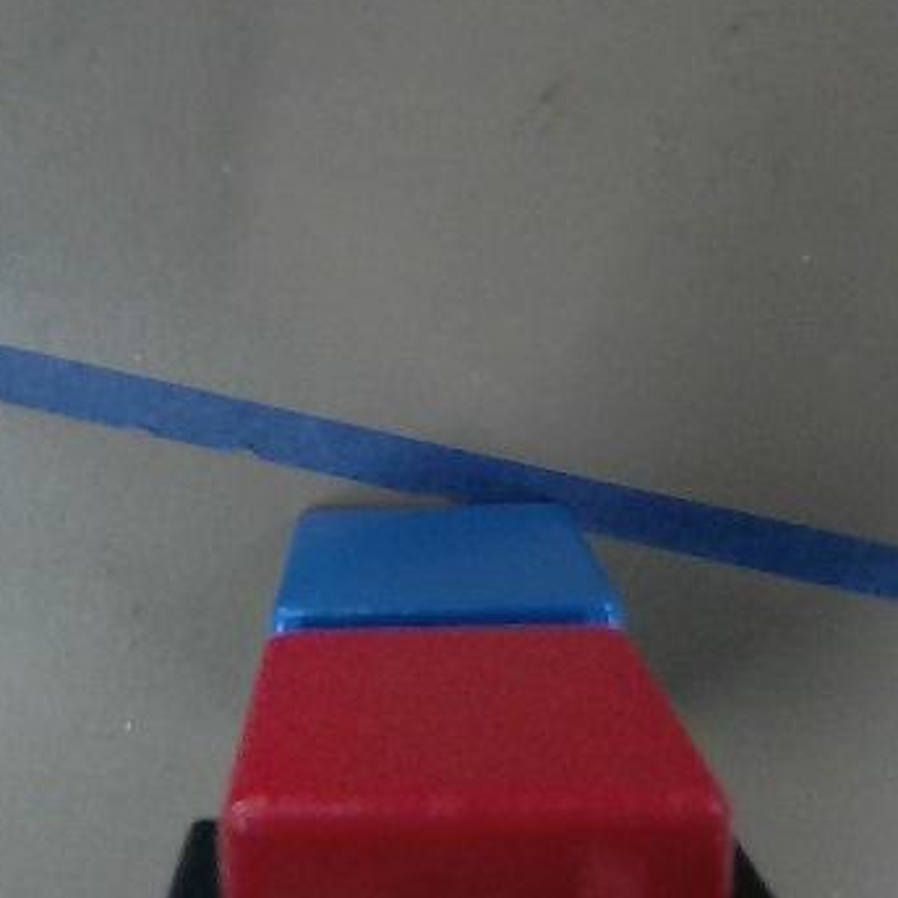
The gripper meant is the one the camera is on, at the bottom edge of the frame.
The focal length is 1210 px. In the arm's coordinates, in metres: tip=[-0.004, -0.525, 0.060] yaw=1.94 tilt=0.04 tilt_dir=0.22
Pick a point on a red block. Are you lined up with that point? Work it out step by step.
Red block: pixel (473, 820)
Spot straight below the gripper: (452, 880)
Error right in the image ≈ 0.000 m
Error up in the image ≈ 0.025 m
Image right, in the arm's axes = (cos(yaw), sin(yaw)) = (cos(1.94), sin(1.94)) = (-0.361, 0.933)
Image up, in the arm's axes = (-sin(yaw), cos(yaw)) = (-0.933, -0.361)
Move = error right * image right + error up * image up = 0.000 * (-0.361, 0.933) + 0.025 * (-0.933, -0.361) = (-0.023, -0.009) m
Goal = tip + move = (-0.004, -0.525) + (-0.023, -0.009) = (-0.027, -0.534) m
Distance to move = sqrt((-0.023)^2 + (-0.009)^2) = 0.025 m
Lined up (within 0.02 m)? 0.025 >= 0.02, so no
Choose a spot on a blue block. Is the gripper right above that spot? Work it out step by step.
Blue block: pixel (442, 570)
Spot straight below the gripper: (452, 880)
Error right in the image ≈ 0.001 m
Error up in the image ≈ 0.035 m
Image right, in the arm's axes = (cos(yaw), sin(yaw)) = (cos(1.94), sin(1.94)) = (-0.361, 0.933)
Image up, in the arm's axes = (-sin(yaw), cos(yaw)) = (-0.933, -0.361)
Move = error right * image right + error up * image up = 0.001 * (-0.361, 0.933) + 0.035 * (-0.933, -0.361) = (-0.033, -0.012) m
Goal = tip + move = (-0.004, -0.525) + (-0.033, -0.012) = (-0.037, -0.537) m
Distance to move = sqrt((-0.033)^2 + (-0.012)^2) = 0.035 m
Lined up (within 0.02 m)? 0.035 >= 0.02, so no
